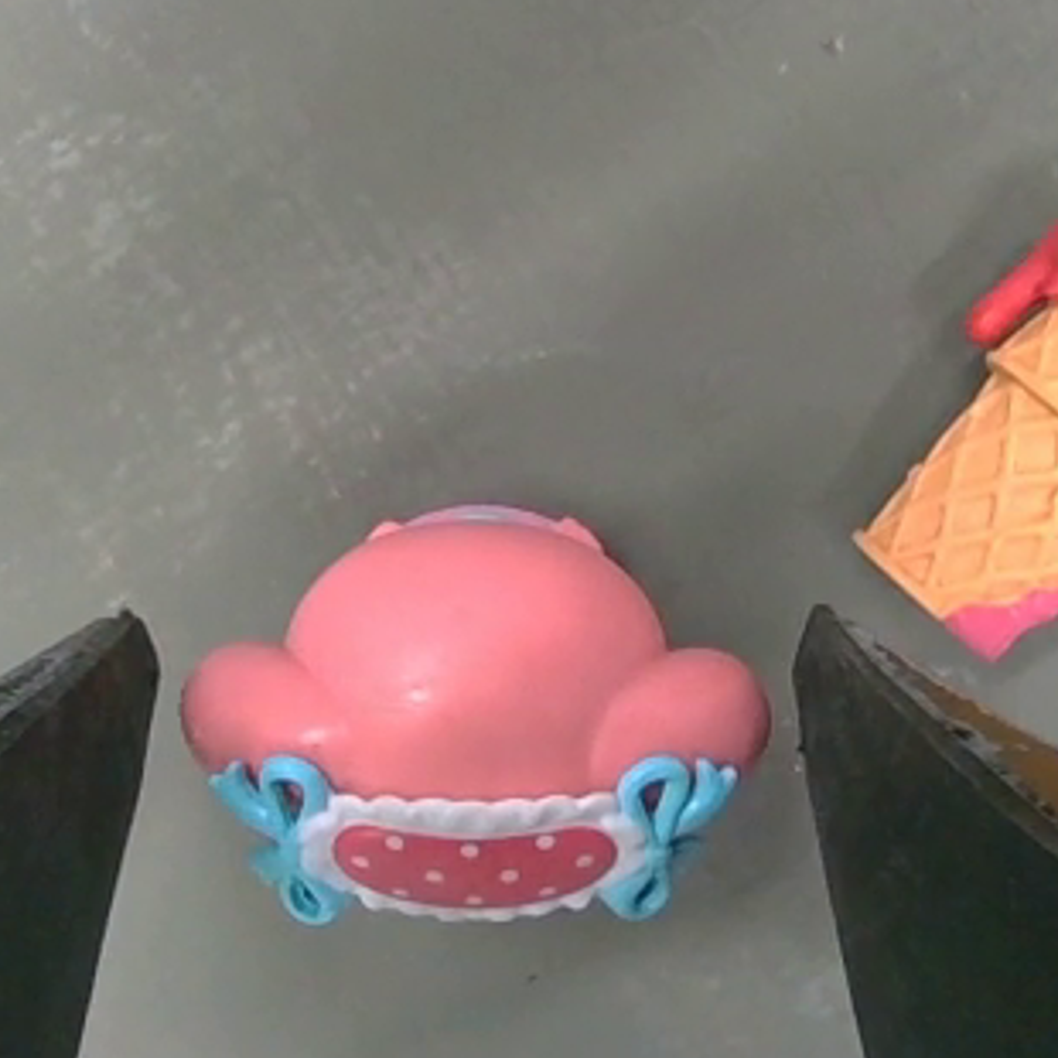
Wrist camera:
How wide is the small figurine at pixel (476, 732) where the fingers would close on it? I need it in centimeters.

Roughly 4 centimeters

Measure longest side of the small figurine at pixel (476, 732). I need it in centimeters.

Roughly 6 centimeters

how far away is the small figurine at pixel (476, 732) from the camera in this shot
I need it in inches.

Roughly 5 inches

